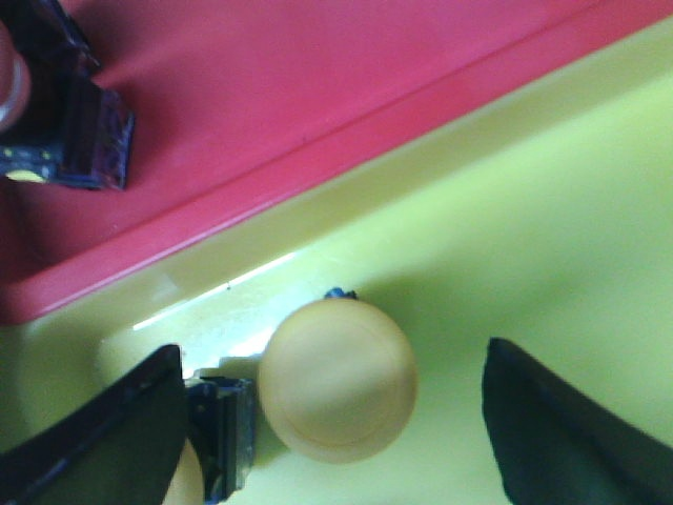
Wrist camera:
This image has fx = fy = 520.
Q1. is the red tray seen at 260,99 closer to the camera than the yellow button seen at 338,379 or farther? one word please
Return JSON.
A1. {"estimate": "farther"}

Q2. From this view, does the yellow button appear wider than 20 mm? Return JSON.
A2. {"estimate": true}

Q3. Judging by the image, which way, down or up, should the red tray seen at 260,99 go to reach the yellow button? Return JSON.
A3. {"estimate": "down"}

